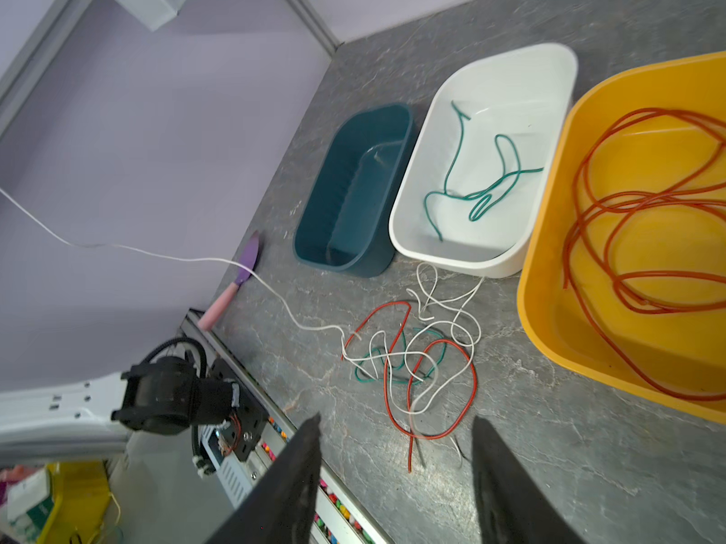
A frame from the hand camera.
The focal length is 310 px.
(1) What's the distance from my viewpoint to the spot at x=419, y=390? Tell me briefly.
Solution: The camera is separated from the spot at x=419, y=390 by 13.2in.
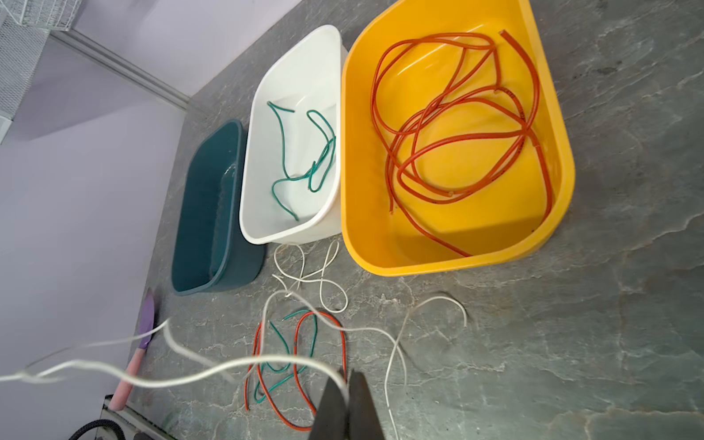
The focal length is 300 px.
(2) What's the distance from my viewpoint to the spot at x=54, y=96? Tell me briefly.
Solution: The camera is separated from the spot at x=54, y=96 by 25.5in.
